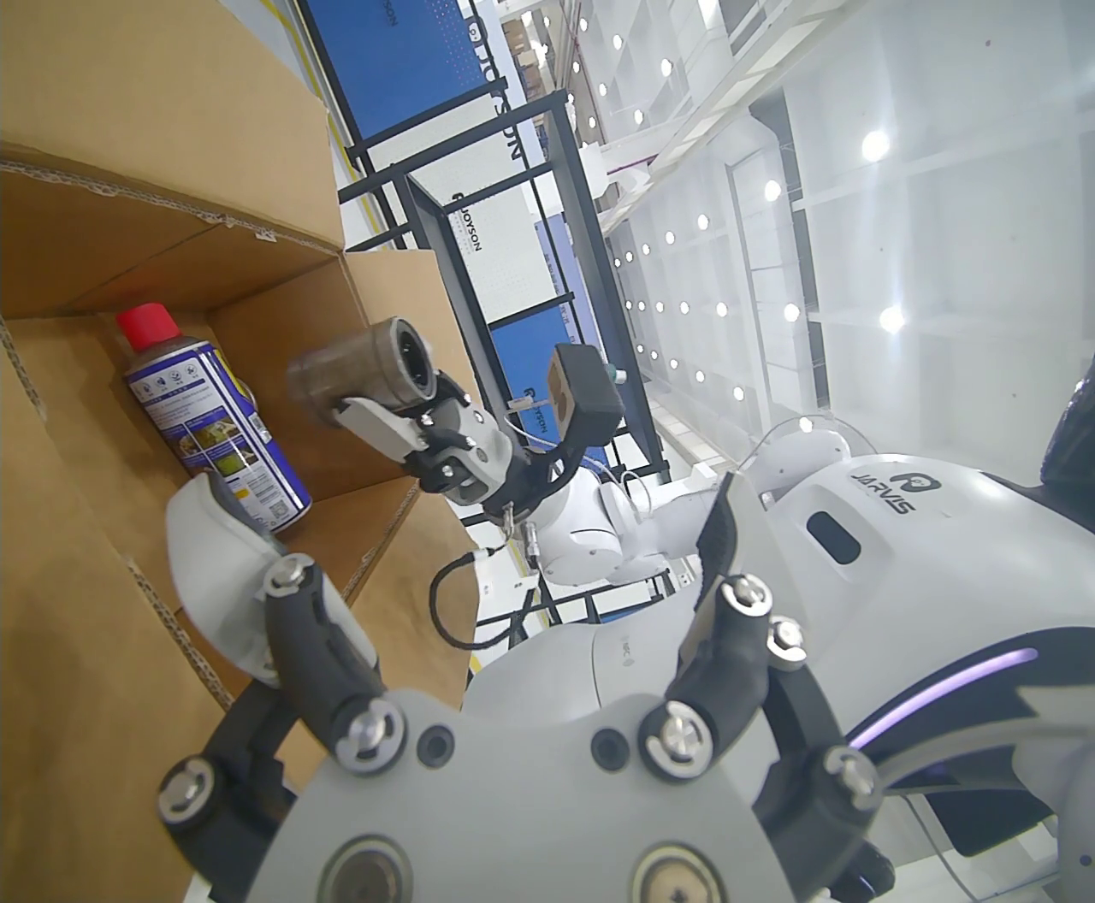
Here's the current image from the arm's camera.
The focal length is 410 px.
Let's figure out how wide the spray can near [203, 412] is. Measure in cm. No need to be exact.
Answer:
7 cm
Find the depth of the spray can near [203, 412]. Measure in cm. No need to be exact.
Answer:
29 cm
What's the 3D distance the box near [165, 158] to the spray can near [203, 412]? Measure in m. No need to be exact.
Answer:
0.17 m
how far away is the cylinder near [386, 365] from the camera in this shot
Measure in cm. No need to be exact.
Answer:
24 cm
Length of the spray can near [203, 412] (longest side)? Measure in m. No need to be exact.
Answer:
0.19 m
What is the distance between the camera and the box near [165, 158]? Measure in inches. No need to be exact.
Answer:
7 in
